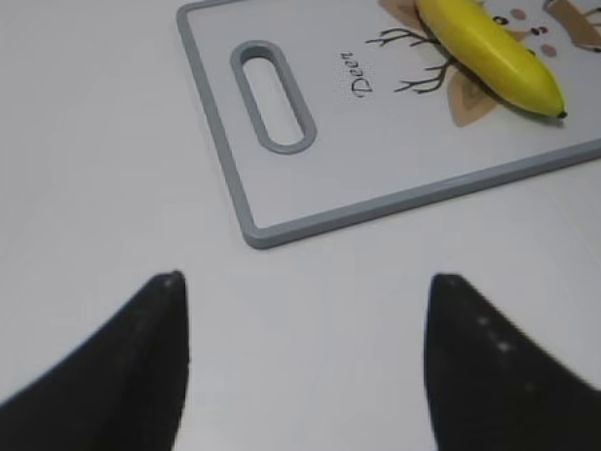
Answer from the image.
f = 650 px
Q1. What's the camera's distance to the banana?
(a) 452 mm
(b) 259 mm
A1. a

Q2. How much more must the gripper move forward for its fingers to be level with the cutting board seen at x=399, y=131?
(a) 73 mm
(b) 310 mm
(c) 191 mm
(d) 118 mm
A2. b

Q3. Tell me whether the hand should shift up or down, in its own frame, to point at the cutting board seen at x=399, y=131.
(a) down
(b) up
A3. a

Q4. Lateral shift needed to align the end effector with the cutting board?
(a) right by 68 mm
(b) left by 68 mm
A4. a

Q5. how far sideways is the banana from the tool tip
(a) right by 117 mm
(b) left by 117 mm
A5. a

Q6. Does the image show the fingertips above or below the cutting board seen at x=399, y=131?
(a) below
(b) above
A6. a

